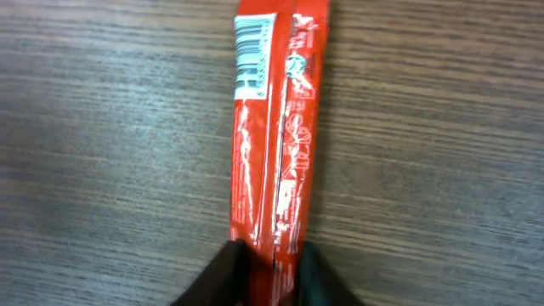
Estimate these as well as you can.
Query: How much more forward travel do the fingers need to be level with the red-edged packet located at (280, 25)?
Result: 0.027 m
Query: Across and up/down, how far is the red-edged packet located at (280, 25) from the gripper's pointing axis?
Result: right 0.004 m, then up 0.071 m
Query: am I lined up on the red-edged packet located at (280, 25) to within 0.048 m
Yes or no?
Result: no
